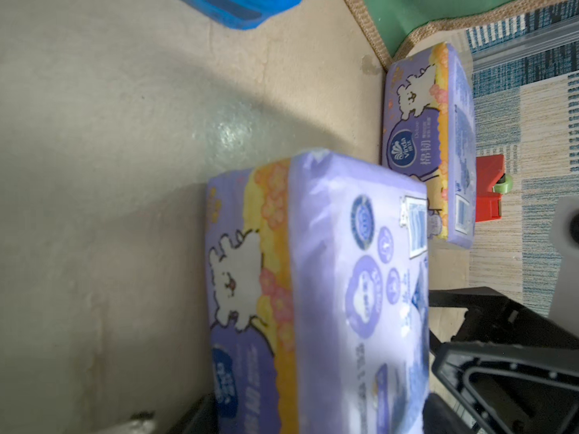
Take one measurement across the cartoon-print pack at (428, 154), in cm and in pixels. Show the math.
True size ~ 12.1 cm
Edges: (427, 49), (429, 235)
Size in the image = sqrt((429 - 427)**2 + (235 - 49)**2) = 186 px
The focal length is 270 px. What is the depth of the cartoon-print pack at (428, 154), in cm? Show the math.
Distance from the camera = focal length * true size / size in the image = 270 * 12.1 / 186 = 17.6 cm
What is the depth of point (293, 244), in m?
0.068
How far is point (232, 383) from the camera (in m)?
0.080
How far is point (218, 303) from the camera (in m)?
0.084
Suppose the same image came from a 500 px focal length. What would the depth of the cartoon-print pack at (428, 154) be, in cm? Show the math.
Distance from the camera = focal length * true size / size in the image = 500 * 12.1 / 186 = 32.5 cm
